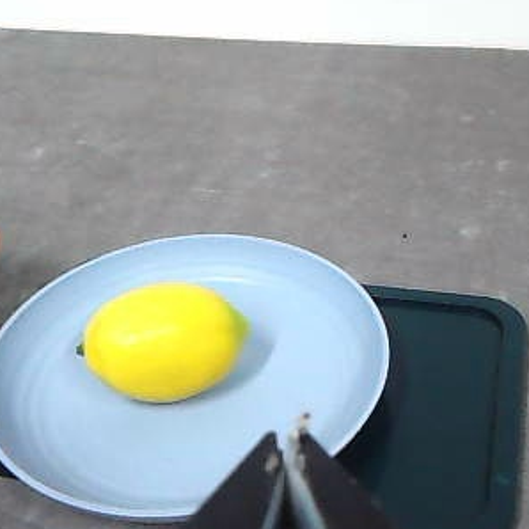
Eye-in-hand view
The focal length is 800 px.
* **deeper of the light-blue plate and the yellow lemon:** the light-blue plate
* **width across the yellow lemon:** 6 cm
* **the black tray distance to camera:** 39 cm
